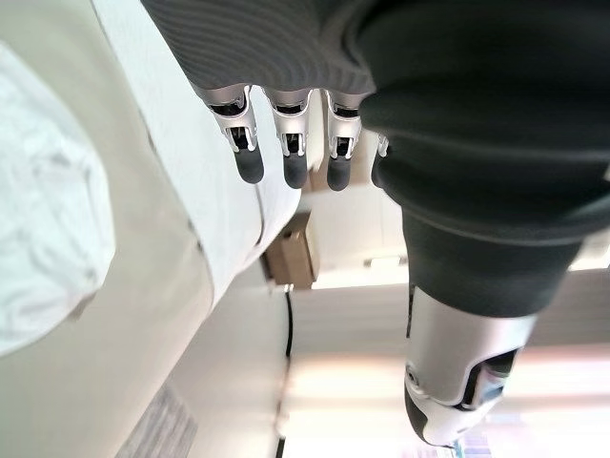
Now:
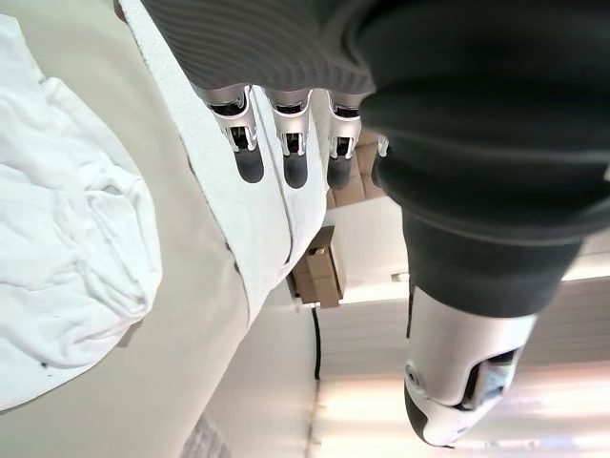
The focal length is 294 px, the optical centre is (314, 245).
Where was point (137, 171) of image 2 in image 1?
[89, 143]
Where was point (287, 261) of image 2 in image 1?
[257, 244]
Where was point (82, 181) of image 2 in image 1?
[27, 151]
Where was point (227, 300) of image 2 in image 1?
[188, 278]
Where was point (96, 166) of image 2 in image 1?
[43, 136]
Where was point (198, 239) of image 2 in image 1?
[157, 217]
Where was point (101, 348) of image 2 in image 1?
[48, 321]
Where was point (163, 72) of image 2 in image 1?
[123, 40]
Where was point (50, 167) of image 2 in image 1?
out of view
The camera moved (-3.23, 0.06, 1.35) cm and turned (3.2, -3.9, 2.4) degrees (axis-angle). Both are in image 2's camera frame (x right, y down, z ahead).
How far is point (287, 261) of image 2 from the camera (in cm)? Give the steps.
Same point in image 1: (257, 244)
Lens distortion: small
Corrected for the turn = (257, 244) rotated by (-3.2, 3.9, -2.4) degrees = (278, 262)
Parallax in x = 278 - 287 = -9 px, too small to triangulate
Depth: about 97.6 cm
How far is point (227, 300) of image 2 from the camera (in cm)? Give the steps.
Same point in image 1: (188, 278)
Lens distortion: small
Corrected for the turn = (188, 278) rotated by (-3.2, 3.9, -2.4) degrees = (212, 298)
Parallax in x = 212 - 227 = -15 px
Pixels from centre = 212 - 314 = -102 px
Depth = (focal length * move right - pixels from centre * move ahead) / parallax = (294 * (-3.23) - (-102) * 1.35) / (-15) = (-949.62 - (-137.7)) / (-15) = -811.92 / (-15) = 54.1 cm
